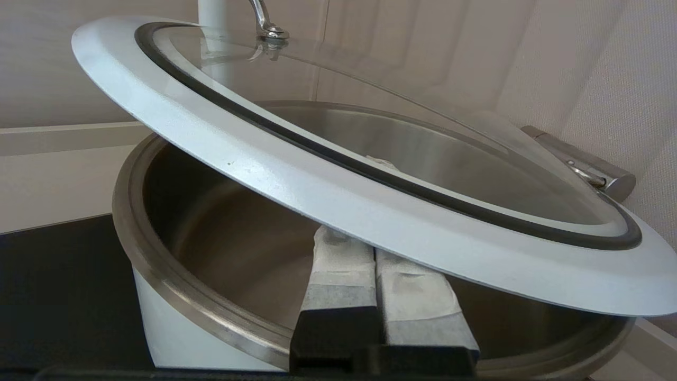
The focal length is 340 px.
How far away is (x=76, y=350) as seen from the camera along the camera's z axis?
20.3cm

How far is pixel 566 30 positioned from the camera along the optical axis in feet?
1.057

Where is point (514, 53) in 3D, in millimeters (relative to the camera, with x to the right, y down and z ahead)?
(186, -149, 363)

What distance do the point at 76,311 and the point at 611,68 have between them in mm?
464

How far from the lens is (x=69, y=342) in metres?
0.206

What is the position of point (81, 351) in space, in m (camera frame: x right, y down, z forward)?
(-0.156, 0.096, 0.202)

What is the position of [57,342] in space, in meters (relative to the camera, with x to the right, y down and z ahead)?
(-0.173, 0.091, 0.205)

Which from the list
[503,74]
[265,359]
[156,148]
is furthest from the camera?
[503,74]

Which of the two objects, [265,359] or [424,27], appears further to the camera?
[424,27]

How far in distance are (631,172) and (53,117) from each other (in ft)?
2.144

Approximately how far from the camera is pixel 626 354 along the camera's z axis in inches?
11.59

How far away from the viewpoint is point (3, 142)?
38.4 centimetres

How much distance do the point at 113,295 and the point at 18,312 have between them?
0.170ft

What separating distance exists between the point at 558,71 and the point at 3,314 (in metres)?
0.488

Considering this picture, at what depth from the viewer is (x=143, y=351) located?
208 millimetres

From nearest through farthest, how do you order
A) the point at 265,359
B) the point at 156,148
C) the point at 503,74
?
the point at 265,359 < the point at 156,148 < the point at 503,74

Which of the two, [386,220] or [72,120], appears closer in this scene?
[386,220]

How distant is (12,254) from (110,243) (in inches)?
2.55

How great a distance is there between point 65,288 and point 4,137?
0.268 metres

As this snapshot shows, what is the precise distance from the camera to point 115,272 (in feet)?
0.857

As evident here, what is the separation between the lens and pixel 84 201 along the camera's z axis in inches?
13.26

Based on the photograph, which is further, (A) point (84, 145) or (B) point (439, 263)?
(A) point (84, 145)

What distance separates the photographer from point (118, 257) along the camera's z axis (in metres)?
0.276
